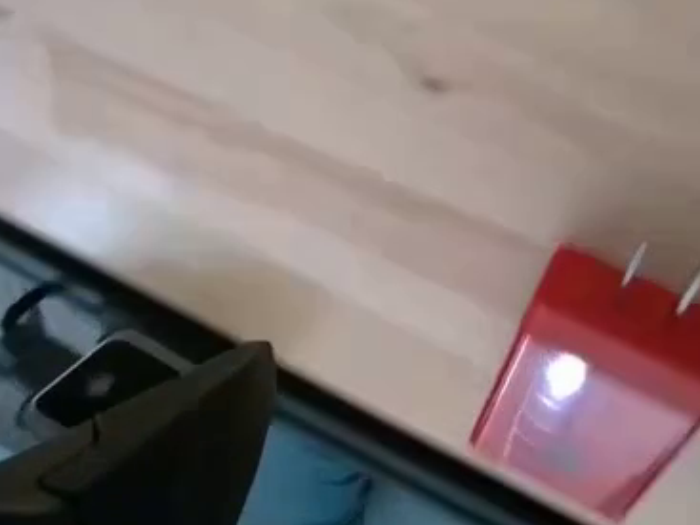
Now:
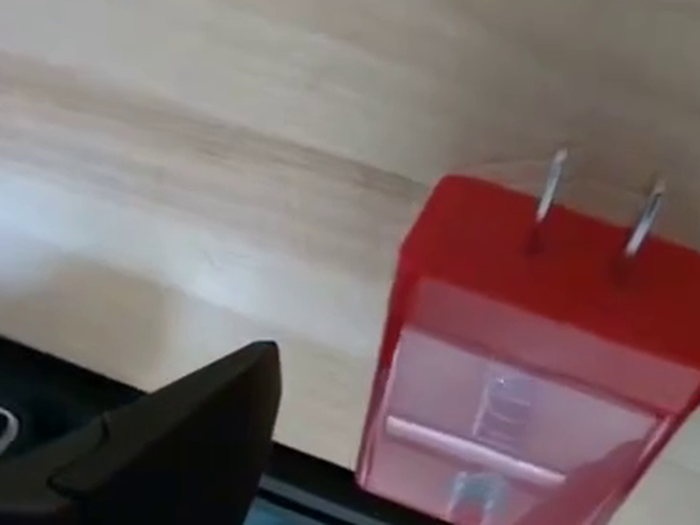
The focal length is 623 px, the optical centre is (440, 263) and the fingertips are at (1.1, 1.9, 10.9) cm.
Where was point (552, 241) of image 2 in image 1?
[630, 298]
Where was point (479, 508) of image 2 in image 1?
[562, 468]
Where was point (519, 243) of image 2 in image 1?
[609, 296]
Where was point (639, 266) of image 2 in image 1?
[685, 320]
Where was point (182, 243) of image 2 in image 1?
[355, 265]
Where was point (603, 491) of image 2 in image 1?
[649, 466]
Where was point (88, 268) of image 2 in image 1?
[276, 271]
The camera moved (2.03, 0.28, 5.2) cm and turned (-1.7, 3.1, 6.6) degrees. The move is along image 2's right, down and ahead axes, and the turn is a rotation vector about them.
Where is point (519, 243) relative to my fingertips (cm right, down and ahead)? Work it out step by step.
In image 1: (609, 296)
Lens distortion: small
Without the rotation = (609, 296) rotated by (1.7, -3.1, -6.6) degrees = (575, 260)
Parallax in x = 575 - 519 = 56 px
Pixels from centre = 575 - 440 = 135 px
Depth = (focal length × move right - pixels from centre × move ahead) / parallax = (623 × 2.03 - 135 × 5.2) / 56 = (1264.69 - 702) / 56 = 562.69 / 56 = 10.0 cm
Right of the camera = (x - centre x) × depth / focal length = (519 - 440) × 10.0 / 623 = 1.3 cm
Down from the camera = (y - centre y) × depth / focal length = (243 - 263) × 10.0 / 623 = -0.3 cm
From the fingertips = (right, down, depth) - fingertips = (1.3, -0.3, 10.0) - (1.1, 1.9, 10.9) = (0.2, -2.2, -0.9) cm
Would the fingertips close on that exact spot? no
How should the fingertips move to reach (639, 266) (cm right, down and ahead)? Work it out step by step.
In image 1: (685, 320)
Lens distortion: small, but the shift is too small to rely on once the turn is undone
Depth by eye ≈ 9.0 cm
Right of the camera = (x - centre x) × depth / focal length = (639 - 440) × 9.0 / 623 = 2.9 cm
Down from the camera = (y - centre y) × depth / focal length = (266 - 263) × 9.0 / 623 = 0.0 cm
From the fingertips = (right, down, depth) - fingertips = (2.9, 0.0, 9.0) - (1.1, 1.9, 10.9) = (1.8, -1.9, -1.9) cm
Would the fingertips close on that exact spot? no
